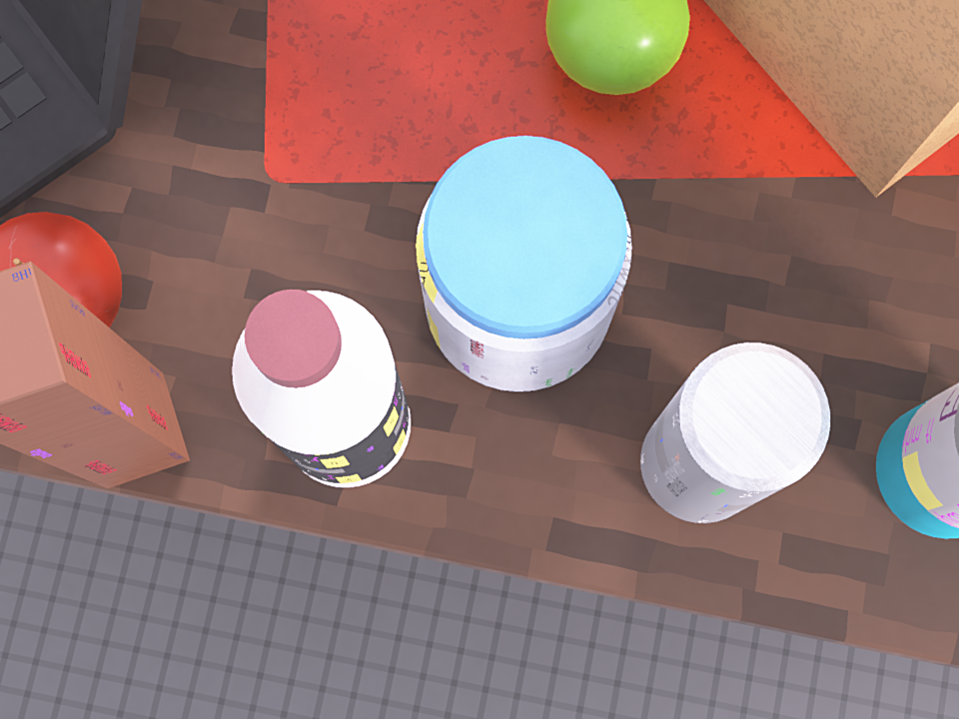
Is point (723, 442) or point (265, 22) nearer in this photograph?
point (723, 442)

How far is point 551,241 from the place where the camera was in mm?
522

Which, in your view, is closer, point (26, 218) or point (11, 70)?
point (26, 218)

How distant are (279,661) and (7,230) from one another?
69.0 centimetres

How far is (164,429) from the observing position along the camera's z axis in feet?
1.90

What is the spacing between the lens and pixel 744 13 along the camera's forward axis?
63.4 cm

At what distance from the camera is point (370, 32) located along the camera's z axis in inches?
25.93

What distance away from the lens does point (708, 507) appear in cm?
54.9

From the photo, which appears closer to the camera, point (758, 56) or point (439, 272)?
point (439, 272)

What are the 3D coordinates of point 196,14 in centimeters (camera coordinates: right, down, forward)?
(-13.4, -16.4, 66.1)

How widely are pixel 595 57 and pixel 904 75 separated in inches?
5.17

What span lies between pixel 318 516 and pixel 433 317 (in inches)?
4.33

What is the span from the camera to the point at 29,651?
1.20m

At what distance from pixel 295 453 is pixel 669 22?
25.1cm

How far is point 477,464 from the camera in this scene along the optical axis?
2.024ft

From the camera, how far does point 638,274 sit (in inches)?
24.97

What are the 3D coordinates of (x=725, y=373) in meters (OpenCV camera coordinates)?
(0.086, 0.005, 0.488)
